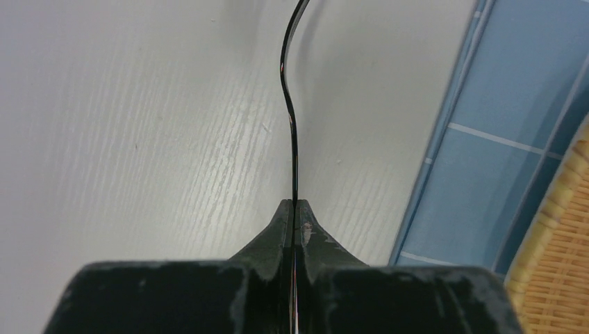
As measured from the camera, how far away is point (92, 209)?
0.18 metres

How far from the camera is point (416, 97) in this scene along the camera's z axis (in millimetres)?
169

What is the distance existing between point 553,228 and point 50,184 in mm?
288

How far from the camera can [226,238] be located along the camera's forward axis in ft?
0.61

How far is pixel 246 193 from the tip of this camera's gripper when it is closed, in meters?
0.04

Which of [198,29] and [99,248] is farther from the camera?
[99,248]

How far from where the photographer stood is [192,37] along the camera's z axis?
162mm

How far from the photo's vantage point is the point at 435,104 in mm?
170

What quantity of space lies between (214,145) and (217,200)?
0.03 m

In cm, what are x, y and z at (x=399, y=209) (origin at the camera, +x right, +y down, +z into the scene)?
(6.1, 2.6, 18.4)

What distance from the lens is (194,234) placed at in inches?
7.36

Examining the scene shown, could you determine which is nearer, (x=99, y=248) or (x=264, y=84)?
(x=264, y=84)

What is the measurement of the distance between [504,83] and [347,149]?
94 millimetres

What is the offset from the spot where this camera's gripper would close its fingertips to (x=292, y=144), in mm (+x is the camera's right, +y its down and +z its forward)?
(-2, -32, 26)

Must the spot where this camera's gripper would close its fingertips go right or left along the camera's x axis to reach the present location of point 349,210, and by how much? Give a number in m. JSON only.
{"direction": "right", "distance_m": 0.033}

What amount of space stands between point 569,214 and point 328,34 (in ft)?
0.55

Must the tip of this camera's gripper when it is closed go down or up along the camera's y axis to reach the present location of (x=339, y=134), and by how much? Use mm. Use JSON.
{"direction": "up", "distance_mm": 38}

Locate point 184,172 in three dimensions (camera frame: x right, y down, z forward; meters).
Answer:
(-0.068, 0.003, 0.178)

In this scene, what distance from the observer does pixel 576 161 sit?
0.15 m

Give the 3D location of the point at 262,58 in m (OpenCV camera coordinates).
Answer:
(-0.020, -0.060, 0.165)

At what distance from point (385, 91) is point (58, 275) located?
0.23m

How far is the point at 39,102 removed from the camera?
6.66 inches

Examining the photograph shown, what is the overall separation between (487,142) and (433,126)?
3.3cm

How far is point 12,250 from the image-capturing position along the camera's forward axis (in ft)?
0.62
